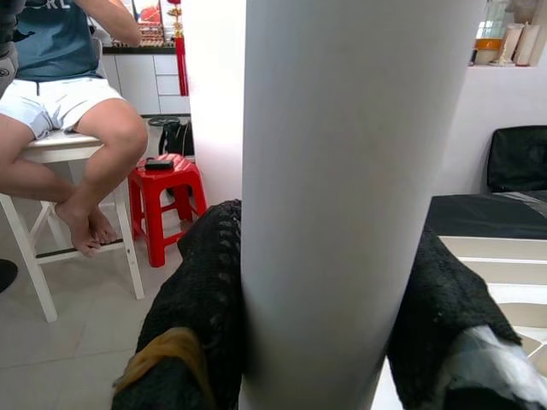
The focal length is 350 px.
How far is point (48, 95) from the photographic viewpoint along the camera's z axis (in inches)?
36.46

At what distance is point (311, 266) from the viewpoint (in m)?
0.05

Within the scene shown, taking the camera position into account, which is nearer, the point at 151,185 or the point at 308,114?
the point at 308,114

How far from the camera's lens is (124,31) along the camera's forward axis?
88.1 centimetres

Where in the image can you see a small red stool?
(167, 200)

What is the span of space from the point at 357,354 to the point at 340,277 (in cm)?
1.7

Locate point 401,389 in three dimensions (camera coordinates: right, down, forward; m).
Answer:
(0.024, 0.034, 0.063)

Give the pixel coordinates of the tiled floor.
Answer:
(77,342)

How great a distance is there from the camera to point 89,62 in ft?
3.24

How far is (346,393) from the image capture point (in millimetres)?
65

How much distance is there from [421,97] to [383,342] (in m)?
0.04

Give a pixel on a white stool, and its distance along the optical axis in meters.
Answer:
(79, 153), 0.946 meters

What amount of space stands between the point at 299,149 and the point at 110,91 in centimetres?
111.2

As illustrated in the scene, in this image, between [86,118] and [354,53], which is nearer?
[354,53]

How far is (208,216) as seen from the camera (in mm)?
78

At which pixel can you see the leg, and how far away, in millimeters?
[342,196], 51 millimeters

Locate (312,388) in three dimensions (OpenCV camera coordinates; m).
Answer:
(0.007, 0.034, 0.064)

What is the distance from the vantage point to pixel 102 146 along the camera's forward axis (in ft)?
3.18

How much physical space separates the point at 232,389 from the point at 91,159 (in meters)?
1.06

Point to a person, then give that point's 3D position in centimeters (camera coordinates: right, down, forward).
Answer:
[64, 103], at (-56.0, -26.9, 93.0)

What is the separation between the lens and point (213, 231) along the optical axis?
71mm
